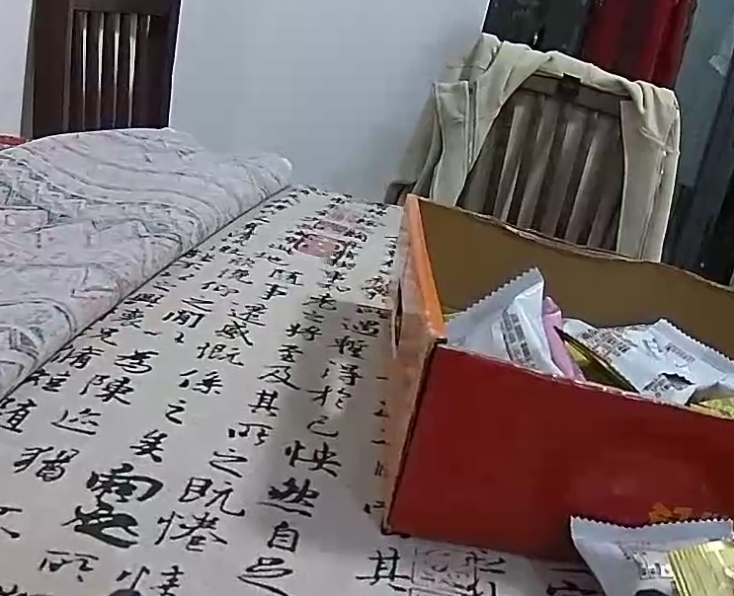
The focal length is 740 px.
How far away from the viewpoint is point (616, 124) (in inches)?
55.07

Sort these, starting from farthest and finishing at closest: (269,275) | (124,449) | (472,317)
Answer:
(269,275), (472,317), (124,449)

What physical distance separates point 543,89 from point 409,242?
120.1cm

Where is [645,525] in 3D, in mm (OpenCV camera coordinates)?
(95, 76, 231)

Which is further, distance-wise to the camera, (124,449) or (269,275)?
(269,275)

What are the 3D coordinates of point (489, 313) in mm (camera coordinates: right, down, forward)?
(46, 5, 278)

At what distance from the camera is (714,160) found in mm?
2015

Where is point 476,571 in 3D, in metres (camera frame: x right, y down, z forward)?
(0.036, 0.089, 0.229)

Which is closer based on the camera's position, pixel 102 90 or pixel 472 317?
pixel 472 317

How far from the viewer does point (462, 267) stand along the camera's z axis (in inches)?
17.22

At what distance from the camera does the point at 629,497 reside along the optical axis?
0.749 feet

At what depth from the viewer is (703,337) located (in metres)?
0.445

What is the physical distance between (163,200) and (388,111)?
150.9 cm

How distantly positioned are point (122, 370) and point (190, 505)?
96 mm

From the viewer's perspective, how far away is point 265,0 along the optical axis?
5.700ft

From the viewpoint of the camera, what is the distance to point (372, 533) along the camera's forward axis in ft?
0.782

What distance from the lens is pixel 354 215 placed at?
659mm

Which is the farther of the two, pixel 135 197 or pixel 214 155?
pixel 214 155

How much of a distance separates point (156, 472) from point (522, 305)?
0.147 meters

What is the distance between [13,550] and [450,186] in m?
1.304

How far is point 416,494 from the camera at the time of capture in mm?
233

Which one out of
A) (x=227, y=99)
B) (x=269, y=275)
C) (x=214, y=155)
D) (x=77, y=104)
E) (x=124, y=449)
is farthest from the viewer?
(x=227, y=99)

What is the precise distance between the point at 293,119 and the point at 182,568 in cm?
174.8
